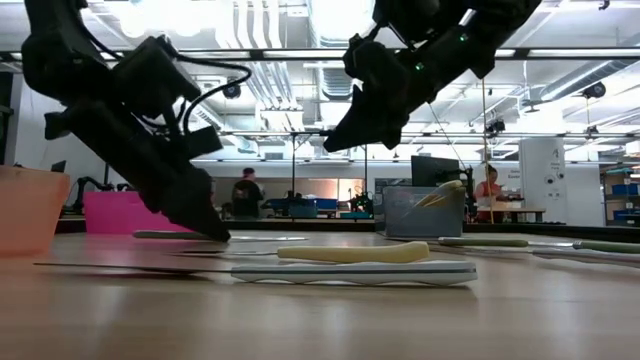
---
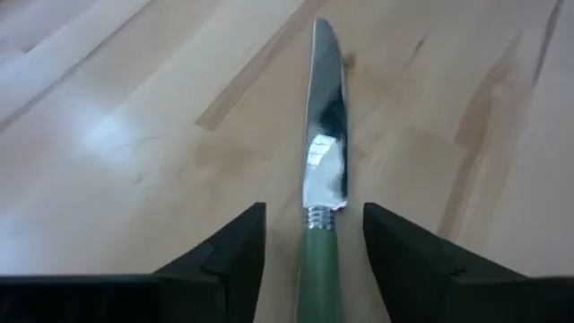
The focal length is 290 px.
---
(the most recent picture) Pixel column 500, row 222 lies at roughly 10.7 cm from the camera.
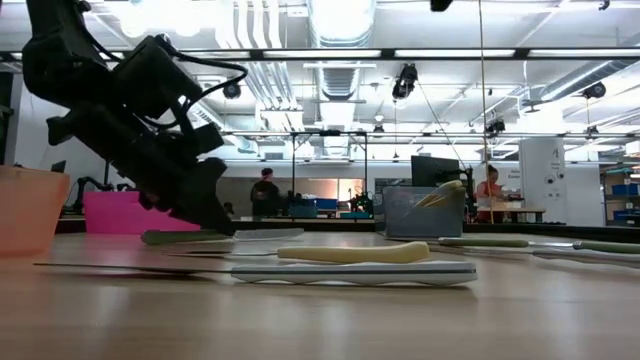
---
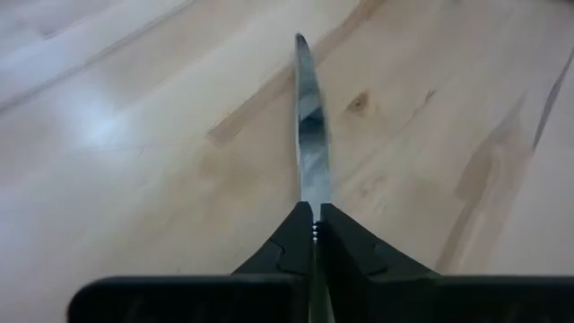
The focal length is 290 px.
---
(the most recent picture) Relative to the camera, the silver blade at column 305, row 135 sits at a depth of 13.7 cm.
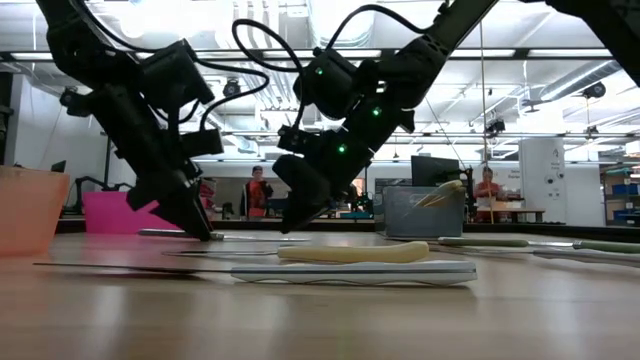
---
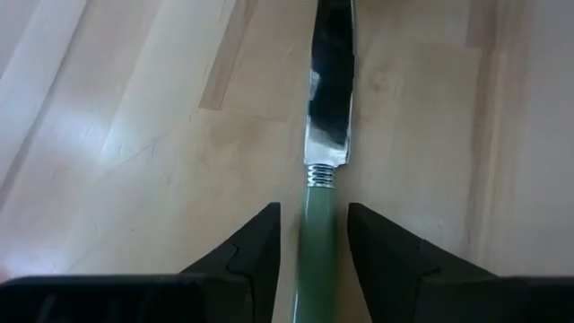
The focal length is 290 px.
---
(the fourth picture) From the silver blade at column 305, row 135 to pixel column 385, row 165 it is 3.9 cm.
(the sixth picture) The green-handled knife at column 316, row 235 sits 10.3 cm from the camera.
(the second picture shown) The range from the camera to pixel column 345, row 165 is 11.6 cm.
